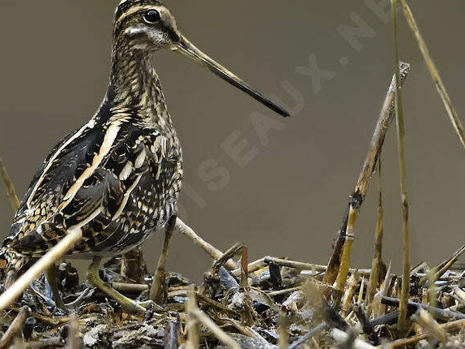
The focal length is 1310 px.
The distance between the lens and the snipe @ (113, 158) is 68 centimetres.
